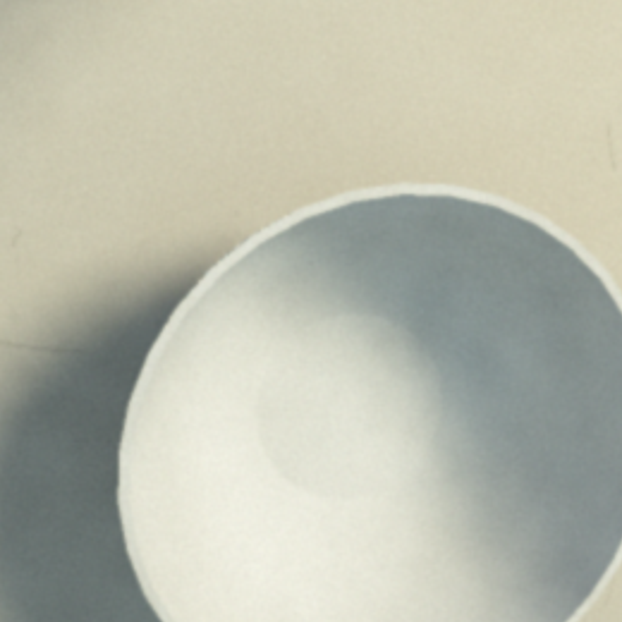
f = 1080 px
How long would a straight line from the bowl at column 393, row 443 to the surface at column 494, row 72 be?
13.5 cm.
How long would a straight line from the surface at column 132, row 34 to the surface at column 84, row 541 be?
17.0 cm.
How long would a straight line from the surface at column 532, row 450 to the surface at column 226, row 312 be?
12.2 cm.
